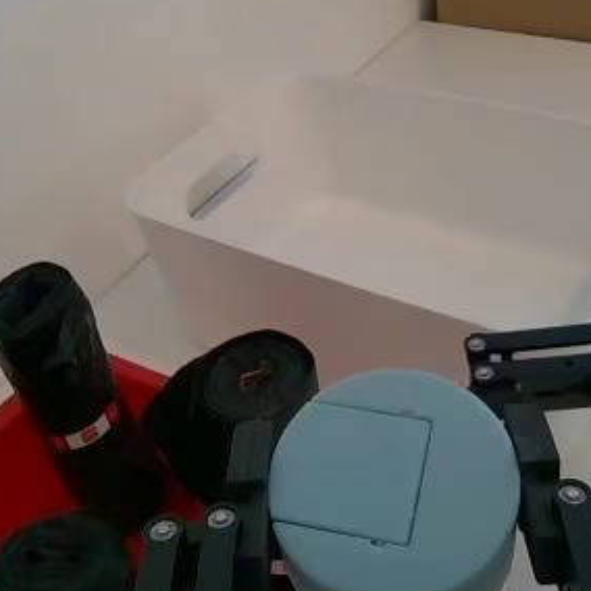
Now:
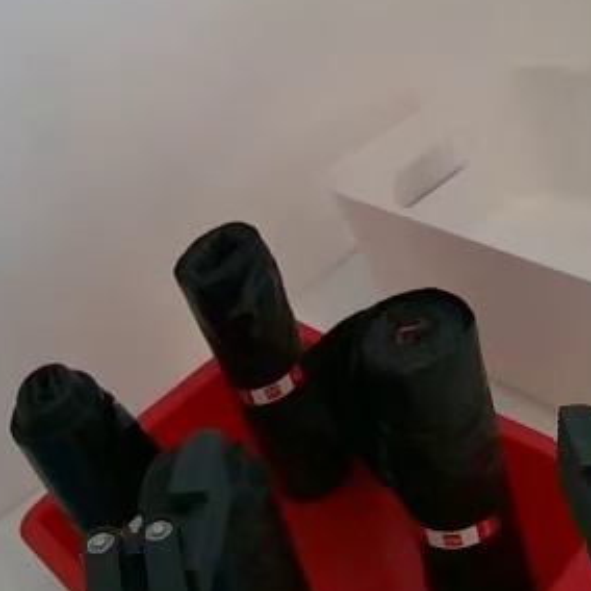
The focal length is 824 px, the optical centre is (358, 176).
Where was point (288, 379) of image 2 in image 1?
[104, 419]
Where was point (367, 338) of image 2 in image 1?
[208, 384]
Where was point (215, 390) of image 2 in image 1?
[18, 434]
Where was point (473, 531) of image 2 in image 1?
hidden
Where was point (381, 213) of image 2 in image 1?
[185, 235]
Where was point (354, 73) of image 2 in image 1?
[139, 81]
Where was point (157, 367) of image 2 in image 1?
out of view
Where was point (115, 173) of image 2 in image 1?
out of view
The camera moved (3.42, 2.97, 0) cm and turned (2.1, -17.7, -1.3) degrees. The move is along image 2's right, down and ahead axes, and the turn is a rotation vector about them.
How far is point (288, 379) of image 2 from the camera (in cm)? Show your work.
Same point in image 1: (104, 419)
Lens distortion: small
Without the rotation = (104, 419) rotated by (-2.1, 17.7, 1.3) degrees = (359, 438)
Shift in x = 359 - 288 = 71 px
Pixels from centre = 359 - 358 = 1 px
Depth = (focal length * move right - pixels from centre * move ahead) / shift = (824 * 3.42 - 1 * 0) / 71 = (2818.08 - 0) / 71 = 2818.08 / 71 = 39.7 cm
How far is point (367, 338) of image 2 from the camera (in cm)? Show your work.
Same point in image 1: (208, 384)
Lens distortion: small
Without the rotation = (208, 384) rotated by (-2.1, 17.7, 1.3) degrees = (460, 414)
Shift in x = 460 - 367 = 93 px
Pixels from centre = 460 - 358 = 102 px
Depth = (focal length * move right - pixels from centre * move ahead) / shift = (824 * 3.42 - 102 * 0) / 93 = (2818.08 - 0) / 93 = 2818.08 / 93 = 30.3 cm
